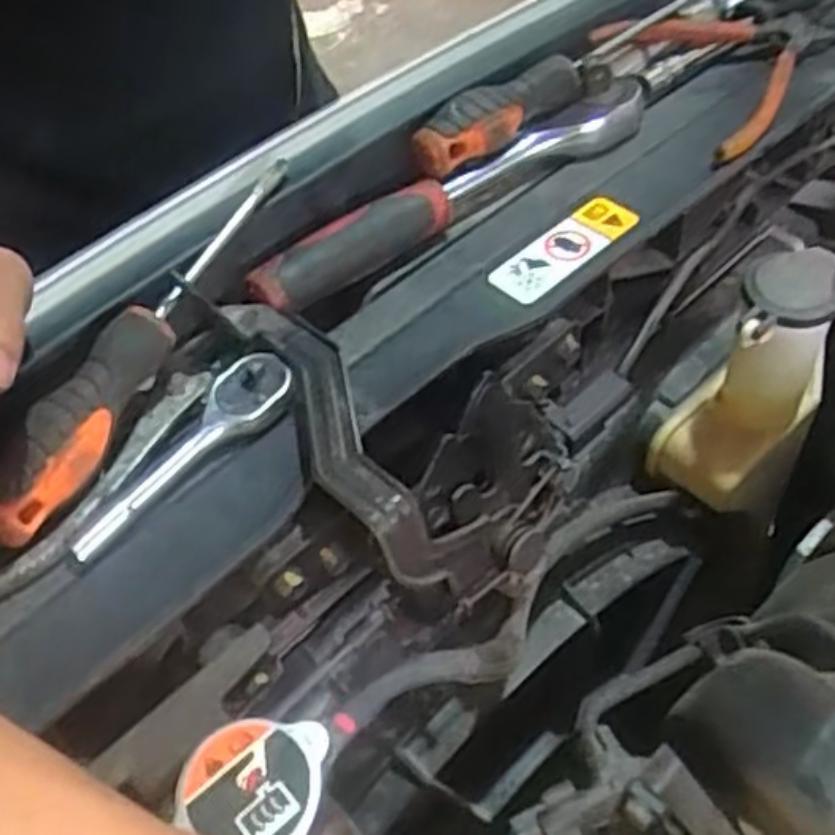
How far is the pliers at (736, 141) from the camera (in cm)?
51.1
